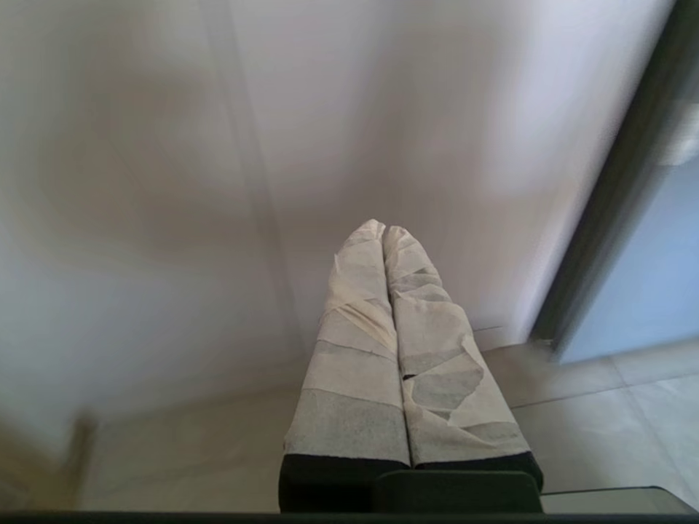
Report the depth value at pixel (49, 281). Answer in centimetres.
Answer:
approximately 67.9 cm
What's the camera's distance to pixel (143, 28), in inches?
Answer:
approximately 18.5 in
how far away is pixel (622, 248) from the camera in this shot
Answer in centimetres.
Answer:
approximately 80.6 cm
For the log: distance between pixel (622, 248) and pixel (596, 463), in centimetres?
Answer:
approximately 47.1 cm
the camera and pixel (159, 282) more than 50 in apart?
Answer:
nope
